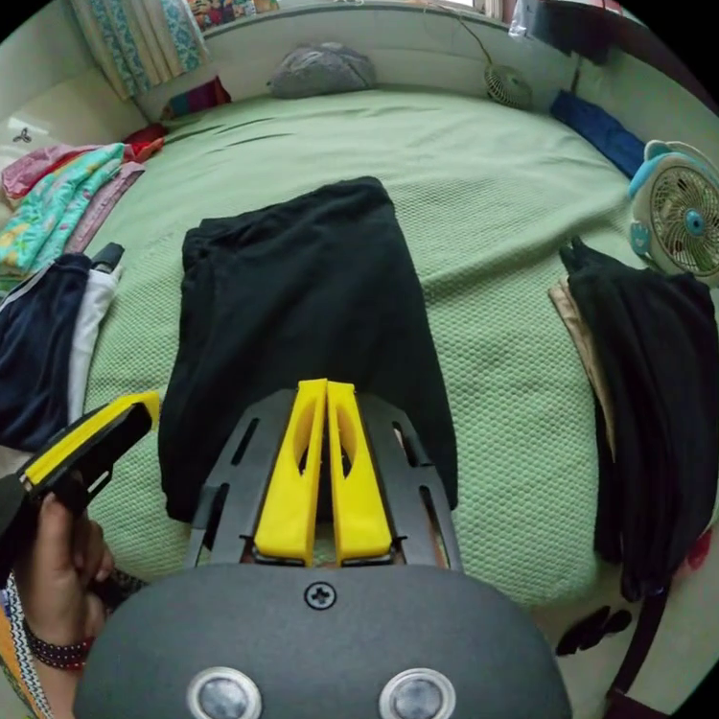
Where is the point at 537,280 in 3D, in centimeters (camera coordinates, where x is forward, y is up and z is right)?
(28.1, 9.9, 21.4)

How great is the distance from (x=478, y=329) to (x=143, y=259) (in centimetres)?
48.5

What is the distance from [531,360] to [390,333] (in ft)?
0.48

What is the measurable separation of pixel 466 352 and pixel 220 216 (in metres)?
0.40

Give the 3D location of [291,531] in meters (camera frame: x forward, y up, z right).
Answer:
(0.056, -0.043, -0.016)

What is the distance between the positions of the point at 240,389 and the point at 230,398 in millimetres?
12

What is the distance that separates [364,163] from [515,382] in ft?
1.38

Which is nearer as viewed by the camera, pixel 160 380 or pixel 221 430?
pixel 221 430

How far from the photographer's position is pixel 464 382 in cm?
23.7

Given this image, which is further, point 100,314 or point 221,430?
point 100,314

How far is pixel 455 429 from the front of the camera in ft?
0.72

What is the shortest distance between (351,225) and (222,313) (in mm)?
173

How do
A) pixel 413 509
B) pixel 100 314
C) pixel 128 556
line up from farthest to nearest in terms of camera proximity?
pixel 100 314
pixel 128 556
pixel 413 509

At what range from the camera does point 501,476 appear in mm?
199

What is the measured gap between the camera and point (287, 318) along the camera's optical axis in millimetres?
246

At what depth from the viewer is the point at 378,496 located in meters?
0.07

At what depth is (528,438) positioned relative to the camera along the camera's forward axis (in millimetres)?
213

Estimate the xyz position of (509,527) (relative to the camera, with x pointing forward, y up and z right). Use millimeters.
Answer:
(179, -136, 132)

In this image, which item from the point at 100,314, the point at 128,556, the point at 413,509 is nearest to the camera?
the point at 413,509

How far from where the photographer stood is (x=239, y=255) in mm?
294

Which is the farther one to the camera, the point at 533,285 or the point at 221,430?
the point at 533,285

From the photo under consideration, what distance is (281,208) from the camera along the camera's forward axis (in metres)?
0.32

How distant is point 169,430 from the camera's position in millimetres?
200
